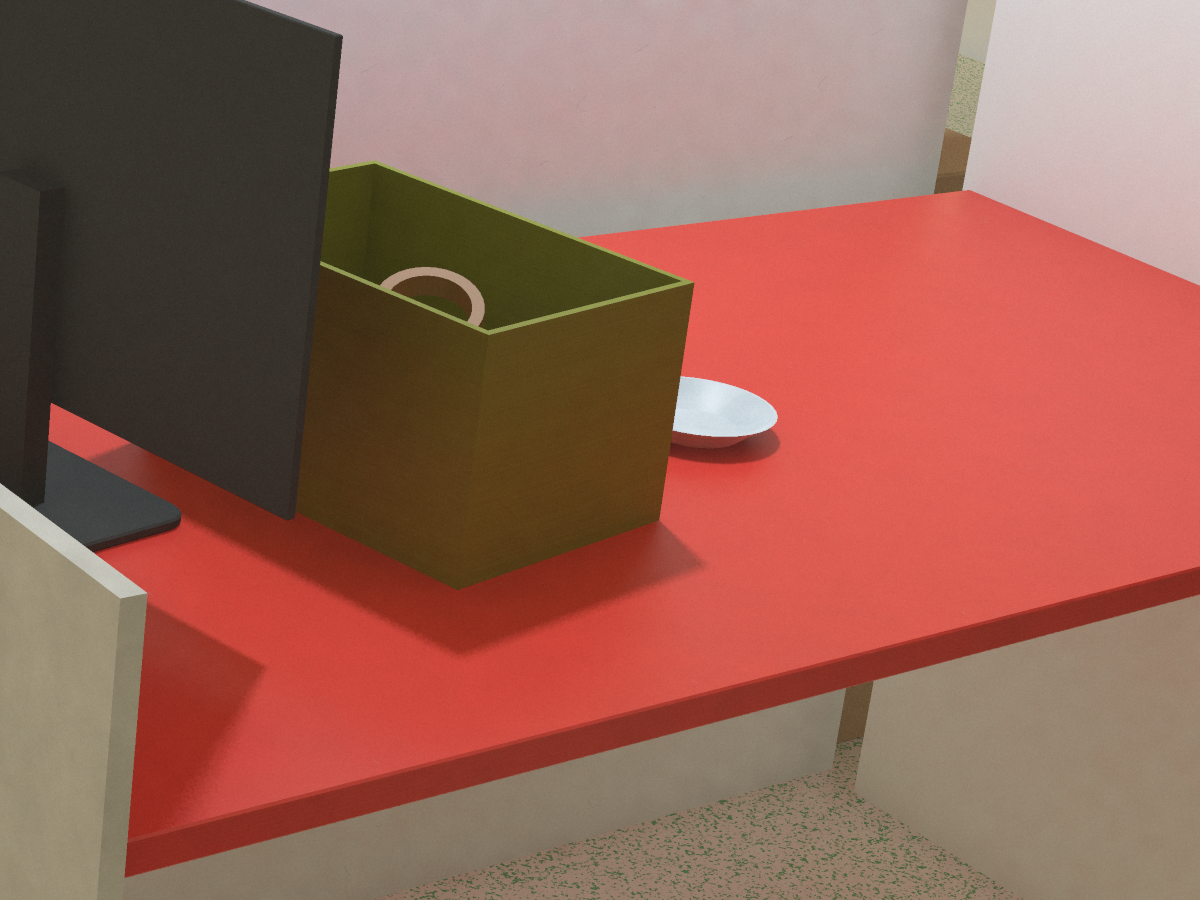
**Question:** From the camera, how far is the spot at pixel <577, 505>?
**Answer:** about 2.50 metres

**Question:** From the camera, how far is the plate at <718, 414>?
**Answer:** about 2.85 metres

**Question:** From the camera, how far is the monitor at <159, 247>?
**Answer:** about 2.28 metres

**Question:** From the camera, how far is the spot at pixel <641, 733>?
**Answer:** about 2.26 metres

